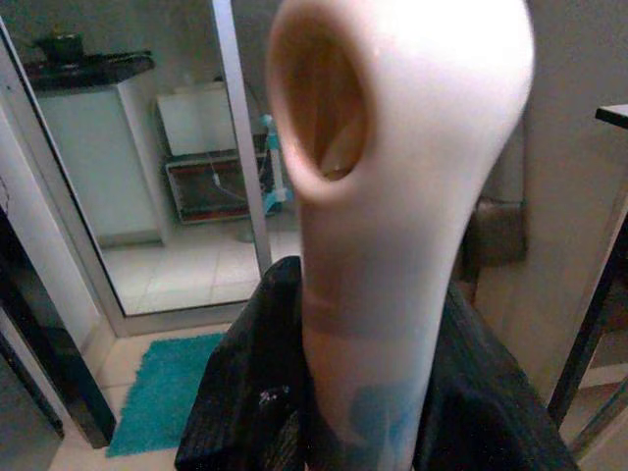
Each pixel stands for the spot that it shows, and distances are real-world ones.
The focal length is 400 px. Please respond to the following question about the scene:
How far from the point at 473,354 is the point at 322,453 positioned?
0.101ft

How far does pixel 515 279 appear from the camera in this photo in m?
0.868

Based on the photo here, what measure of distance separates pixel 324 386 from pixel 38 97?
142.1cm

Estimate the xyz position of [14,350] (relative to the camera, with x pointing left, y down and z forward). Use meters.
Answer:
(0.586, 0.217, 0.764)

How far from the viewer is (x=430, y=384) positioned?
0.060 metres

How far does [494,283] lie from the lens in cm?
95.8

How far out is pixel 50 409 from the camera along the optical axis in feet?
2.786

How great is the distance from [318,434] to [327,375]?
0.51 inches

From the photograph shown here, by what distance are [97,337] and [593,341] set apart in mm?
1073

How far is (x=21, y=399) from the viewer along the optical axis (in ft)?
2.557

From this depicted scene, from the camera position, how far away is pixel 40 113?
844mm

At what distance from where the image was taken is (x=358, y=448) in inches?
2.54

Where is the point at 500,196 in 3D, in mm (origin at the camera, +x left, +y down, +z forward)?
(-379, -85, 823)

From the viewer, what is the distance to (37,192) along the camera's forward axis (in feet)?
2.828

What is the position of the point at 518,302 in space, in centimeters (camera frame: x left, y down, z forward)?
(-43.7, 14.1, 86.6)

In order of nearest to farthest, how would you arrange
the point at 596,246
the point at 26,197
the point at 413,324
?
1. the point at 413,324
2. the point at 596,246
3. the point at 26,197

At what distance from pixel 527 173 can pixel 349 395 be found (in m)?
0.841

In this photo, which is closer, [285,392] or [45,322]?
[285,392]

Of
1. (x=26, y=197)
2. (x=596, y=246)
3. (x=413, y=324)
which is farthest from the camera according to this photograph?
(x=26, y=197)

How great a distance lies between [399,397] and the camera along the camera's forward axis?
0.060 meters

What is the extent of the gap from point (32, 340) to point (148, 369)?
0.325 m

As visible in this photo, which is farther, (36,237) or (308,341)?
(36,237)
